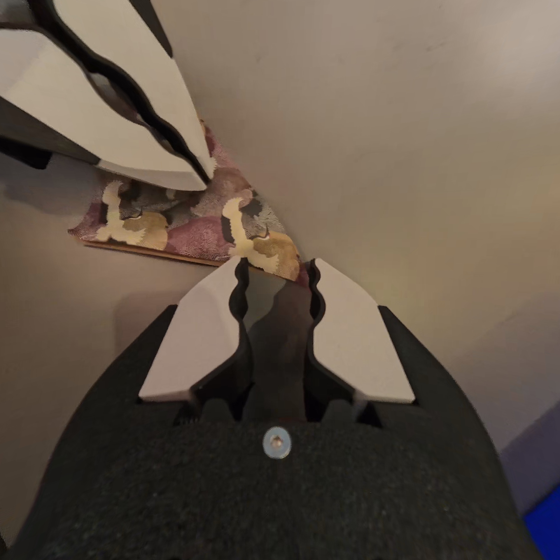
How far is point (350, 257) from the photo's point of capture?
148 millimetres

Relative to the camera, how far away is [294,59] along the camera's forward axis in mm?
164

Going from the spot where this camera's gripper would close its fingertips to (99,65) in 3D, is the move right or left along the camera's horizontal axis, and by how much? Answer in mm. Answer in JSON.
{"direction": "left", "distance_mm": 74}

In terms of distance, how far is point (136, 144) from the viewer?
109 mm

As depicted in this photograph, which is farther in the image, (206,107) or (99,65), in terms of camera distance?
(206,107)

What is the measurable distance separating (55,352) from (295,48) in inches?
9.92

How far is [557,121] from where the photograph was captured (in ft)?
0.525

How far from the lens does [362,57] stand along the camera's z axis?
0.541 ft

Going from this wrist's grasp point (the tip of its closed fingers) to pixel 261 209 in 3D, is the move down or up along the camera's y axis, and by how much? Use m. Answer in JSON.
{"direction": "up", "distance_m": 0.035}

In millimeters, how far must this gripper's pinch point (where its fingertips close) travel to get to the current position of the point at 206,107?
118

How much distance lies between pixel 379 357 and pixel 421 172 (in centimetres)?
14.1

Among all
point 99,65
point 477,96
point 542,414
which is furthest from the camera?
point 477,96

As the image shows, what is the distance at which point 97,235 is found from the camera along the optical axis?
0.484ft

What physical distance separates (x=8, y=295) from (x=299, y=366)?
18.1 centimetres

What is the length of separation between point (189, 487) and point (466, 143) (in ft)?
0.735

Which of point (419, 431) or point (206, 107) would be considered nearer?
point (419, 431)

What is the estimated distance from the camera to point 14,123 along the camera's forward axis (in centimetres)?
8.3

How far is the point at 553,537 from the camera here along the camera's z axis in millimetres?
115

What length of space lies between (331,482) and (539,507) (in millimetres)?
179

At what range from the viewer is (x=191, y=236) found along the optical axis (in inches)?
5.84

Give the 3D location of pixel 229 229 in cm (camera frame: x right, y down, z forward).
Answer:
(-3.2, -3.2, 14.9)

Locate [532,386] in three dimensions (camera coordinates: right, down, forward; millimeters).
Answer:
(149, 63, 139)

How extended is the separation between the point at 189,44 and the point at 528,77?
23.8 cm

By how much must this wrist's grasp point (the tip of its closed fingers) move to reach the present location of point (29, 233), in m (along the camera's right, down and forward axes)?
(-0.156, -0.019, 0.004)

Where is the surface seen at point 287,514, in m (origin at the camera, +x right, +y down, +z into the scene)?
(0.001, 0.040, 0.040)

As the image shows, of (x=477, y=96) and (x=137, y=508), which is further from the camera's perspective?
(x=477, y=96)

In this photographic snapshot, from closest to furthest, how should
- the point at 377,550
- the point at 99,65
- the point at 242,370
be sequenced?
the point at 377,550 → the point at 242,370 → the point at 99,65
